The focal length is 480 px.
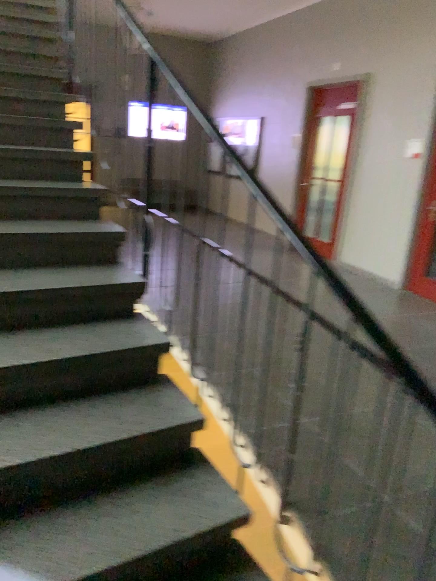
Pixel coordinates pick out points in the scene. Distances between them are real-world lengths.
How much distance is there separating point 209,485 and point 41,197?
157cm

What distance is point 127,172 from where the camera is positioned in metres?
2.39

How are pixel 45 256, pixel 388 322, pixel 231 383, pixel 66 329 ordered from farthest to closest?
pixel 388 322 → pixel 231 383 → pixel 45 256 → pixel 66 329

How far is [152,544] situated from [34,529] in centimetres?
33

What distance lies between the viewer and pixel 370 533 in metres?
1.94

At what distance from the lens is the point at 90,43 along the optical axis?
2.96 metres

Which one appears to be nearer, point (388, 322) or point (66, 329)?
point (66, 329)

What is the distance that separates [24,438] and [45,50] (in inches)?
116

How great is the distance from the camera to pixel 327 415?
282 centimetres

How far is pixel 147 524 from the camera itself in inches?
53.5

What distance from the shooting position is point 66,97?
9.94 feet

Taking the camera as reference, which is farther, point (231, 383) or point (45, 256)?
point (231, 383)

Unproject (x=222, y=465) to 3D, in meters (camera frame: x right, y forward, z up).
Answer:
(0.02, 1.60, -0.60)

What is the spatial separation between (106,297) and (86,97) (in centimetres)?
161

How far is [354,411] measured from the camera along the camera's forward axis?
2.84 meters

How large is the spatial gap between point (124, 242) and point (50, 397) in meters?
0.90

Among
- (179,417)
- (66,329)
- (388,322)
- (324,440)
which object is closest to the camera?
(179,417)

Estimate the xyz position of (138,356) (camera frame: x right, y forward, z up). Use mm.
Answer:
(-294, 1800, -270)

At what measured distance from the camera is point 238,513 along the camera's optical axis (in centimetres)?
144

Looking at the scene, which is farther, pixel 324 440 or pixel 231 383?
pixel 231 383

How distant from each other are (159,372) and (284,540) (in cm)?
87

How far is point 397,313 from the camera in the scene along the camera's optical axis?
4.52 metres

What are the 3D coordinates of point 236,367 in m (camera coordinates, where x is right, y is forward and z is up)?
(0.13, 3.19, -0.55)
